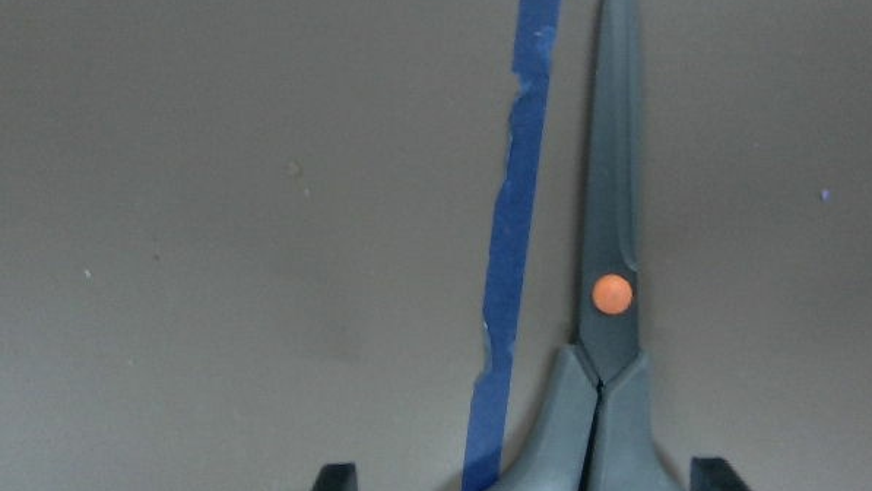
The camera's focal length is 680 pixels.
Query: Assume the scissors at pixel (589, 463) stays where it is. Does the gripper need to move right to align with it?
Result: yes
Query: With respect to the picture, does the orange pivot screw head down or up to reach the scissors?
Result: down
Query: Horizontally in the frame, is the blade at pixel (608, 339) to the right or left of the hand?
Result: right
Query: Centring the orange pivot screw horizontally in the frame: does it need to travel right or left?
Result: left
Query: In this photo, which way must the scissors travel vertically to reach the blade: up or down?
Result: up
